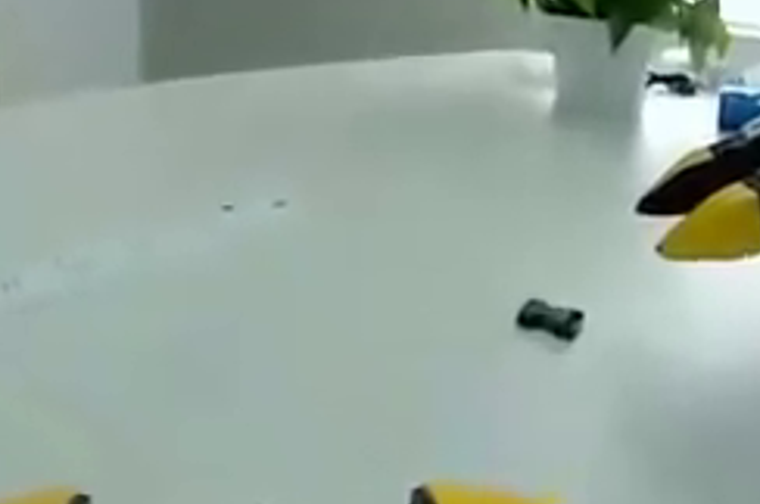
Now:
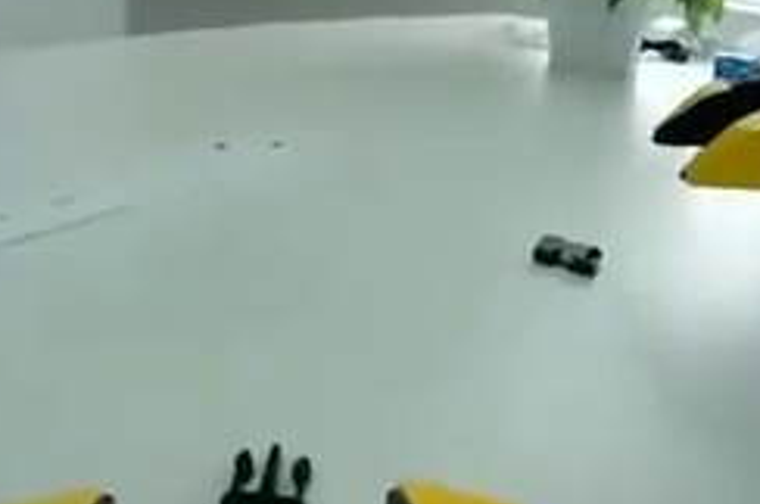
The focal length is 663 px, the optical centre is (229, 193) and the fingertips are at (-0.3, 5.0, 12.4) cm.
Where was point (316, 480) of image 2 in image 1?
out of view
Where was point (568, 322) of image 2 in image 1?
[551, 382]
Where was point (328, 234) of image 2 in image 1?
[325, 297]
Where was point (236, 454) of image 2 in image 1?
out of view
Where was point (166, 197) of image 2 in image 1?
[173, 260]
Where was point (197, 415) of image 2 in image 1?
[192, 477]
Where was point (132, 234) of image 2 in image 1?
[140, 298]
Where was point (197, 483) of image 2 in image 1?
out of view
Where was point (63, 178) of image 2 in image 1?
[76, 239]
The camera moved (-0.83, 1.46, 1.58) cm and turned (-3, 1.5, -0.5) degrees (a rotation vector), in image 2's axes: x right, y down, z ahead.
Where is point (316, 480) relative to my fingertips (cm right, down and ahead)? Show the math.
In image 1: out of view, so can't triangulate
Depth: about 15.4 cm
Right of the camera: about 2.2 cm
Down from the camera: about 7.2 cm
Offset = (right, down, depth) - fingertips = (2.2, 7.2, 15.4) - (-0.3, 5.0, 12.4) = (2.5, 2.2, 3.0) cm
Would closing now pinch that exact spot? no
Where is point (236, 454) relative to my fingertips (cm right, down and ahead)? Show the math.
In image 1: out of view, so can't triangulate
Depth: about 16.3 cm
Right of the camera: about 0.2 cm
Down from the camera: about 6.8 cm
Offset = (right, down, depth) - fingertips = (0.2, 6.8, 16.3) - (-0.3, 5.0, 12.4) = (0.5, 1.8, 3.9) cm
Would closing now pinch that exact spot? no
